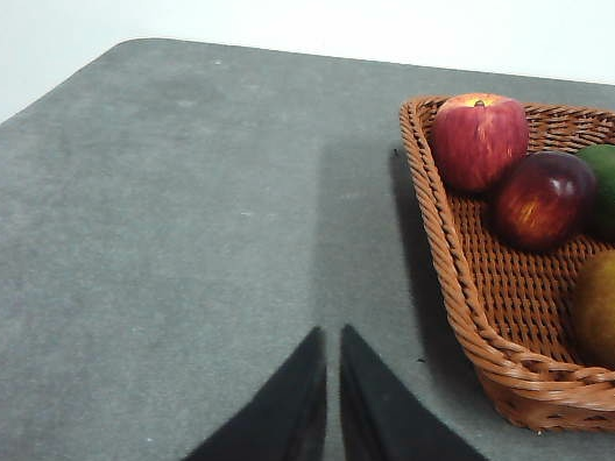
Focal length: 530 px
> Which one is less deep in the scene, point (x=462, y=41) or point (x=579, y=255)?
point (x=579, y=255)
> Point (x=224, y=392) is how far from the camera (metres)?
0.251
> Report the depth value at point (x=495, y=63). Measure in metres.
0.698
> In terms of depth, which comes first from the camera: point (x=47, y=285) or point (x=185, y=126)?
point (x=47, y=285)
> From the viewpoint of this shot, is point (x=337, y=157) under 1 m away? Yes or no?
Yes
